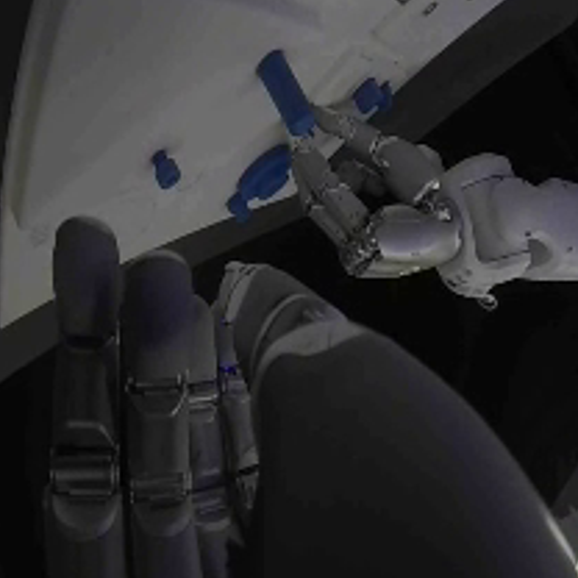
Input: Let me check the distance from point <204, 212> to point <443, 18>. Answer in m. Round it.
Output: The distance is about 0.26m.
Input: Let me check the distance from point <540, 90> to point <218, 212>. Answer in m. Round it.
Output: The distance is about 1.40m.
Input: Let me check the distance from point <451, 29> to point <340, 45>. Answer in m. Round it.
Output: The distance is about 0.16m.
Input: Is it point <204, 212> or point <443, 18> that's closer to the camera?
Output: Point <443, 18> is nearer the lens.
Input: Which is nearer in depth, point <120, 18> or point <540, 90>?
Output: The nearer one is point <120, 18>.
